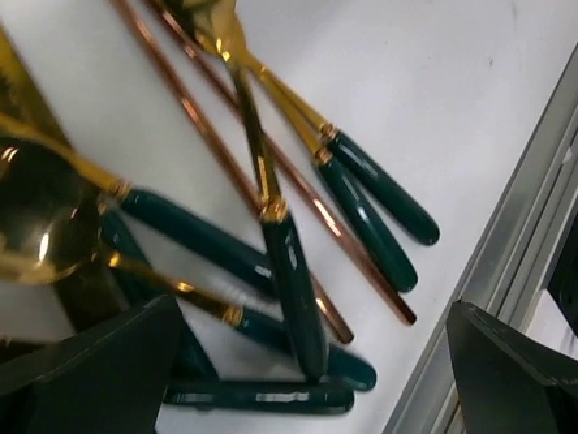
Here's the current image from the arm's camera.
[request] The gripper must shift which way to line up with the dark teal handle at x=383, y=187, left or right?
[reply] My answer: right.
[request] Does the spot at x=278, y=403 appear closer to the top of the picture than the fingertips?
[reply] No.
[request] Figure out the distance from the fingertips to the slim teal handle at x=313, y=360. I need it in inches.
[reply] The gap is 1.6 in.
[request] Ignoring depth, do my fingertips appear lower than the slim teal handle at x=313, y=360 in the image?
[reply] No.
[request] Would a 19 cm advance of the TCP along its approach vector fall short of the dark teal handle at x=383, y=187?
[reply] no
